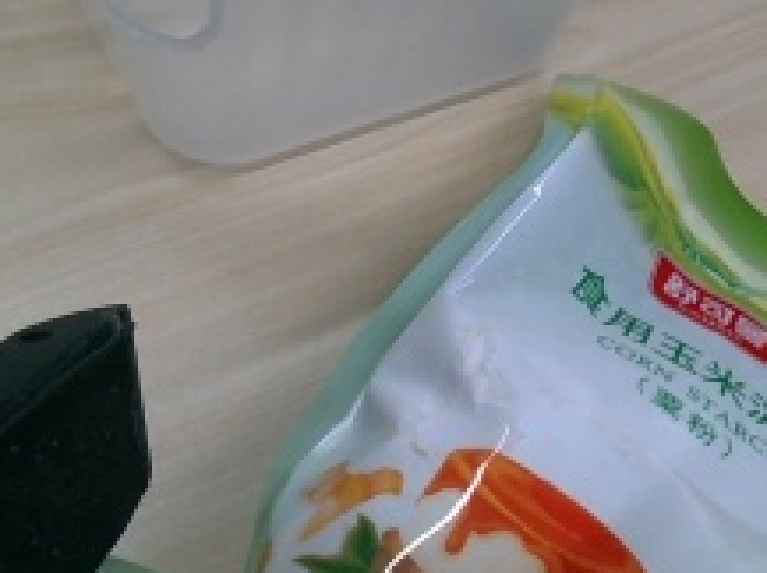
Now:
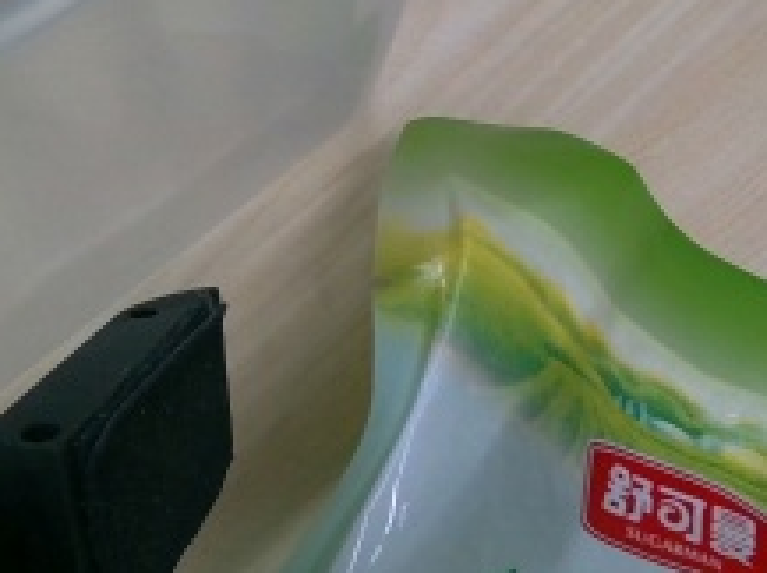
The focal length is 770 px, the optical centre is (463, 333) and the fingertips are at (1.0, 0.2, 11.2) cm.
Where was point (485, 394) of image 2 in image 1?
[601, 175]
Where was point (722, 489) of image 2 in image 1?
[747, 312]
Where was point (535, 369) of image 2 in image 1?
[633, 186]
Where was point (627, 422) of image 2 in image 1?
[686, 258]
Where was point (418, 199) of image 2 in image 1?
[579, 82]
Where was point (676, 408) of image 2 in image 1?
[720, 268]
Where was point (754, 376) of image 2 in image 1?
out of view
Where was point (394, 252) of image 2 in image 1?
[560, 97]
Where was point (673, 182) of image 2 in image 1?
[737, 166]
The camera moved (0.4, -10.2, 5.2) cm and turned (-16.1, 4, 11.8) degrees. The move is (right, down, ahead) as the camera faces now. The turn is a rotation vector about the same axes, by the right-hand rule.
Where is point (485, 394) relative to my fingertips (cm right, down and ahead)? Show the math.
Same point in image 1: (601, 175)
Lens distortion: small
Without the rotation = (601, 175) rotated by (16.1, -4, -11.8) degrees = (496, -90)
Disparity in y = -90 − 394 = -484 px
Pixels from centre = -90 − 333 = -423 px
Depth = (focal length × move down − pixels from centre × move ahead) ÷ disparity = (770 × (-10.2) − (-423) × 5.2) ÷ (-484) = (-7854 − (-2199.6)) ÷ (-484) = -5654.4 ÷ (-484) = 11.7 cm
Right of the camera = (x − centre x) × depth ÷ focal length = (485 − 463) × 11.7 ÷ 770 = 0.3 cm
Down from the camera = (y − centre y) × depth ÷ focal length = (394 − 333) × 11.7 ÷ 770 = 0.9 cm
Offset = (right, down, depth) − fingertips = (0.3, 0.9, 11.7) − (1.0, 0.2, 11.2) = (-0.7, 0.7, 0.5) cm
Would the fingertips close on that exact spot? yes
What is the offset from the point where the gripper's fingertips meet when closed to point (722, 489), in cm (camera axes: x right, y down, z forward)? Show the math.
Same point in image 1: (747, 312)
Lens distortion: small
Without the rotation = (747, 312) rotated by (16.1, -4, -11.8) degrees = (669, 37)
Disparity in y = 37 − 489 = -452 px
Pixels from centre = 37 − 333 = -296 px
Depth = (focal length × move down − pixels from centre × move ahead) ÷ disparity = (770 × (-10.2) − (-296) × 5.2) ÷ (-452) = (-7854 − (-1539.2)) ÷ (-452) = -6314.8 ÷ (-452) = 14.0 cm
Right of the camera = (x − centre x) × depth ÷ focal length = (722 − 463) × 14.0 ÷ 770 = 4.7 cm
Down from the camera = (y − centre y) × depth ÷ focal length = (489 − 333) × 14.0 ÷ 770 = 2.8 cm
Offset = (right, down, depth) − fingertips = (4.7, 2.8, 14.0) − (1.0, 0.2, 11.2) = (3.7, 2.6, 2.8) cm
Would the fingertips close on that exact spot? no
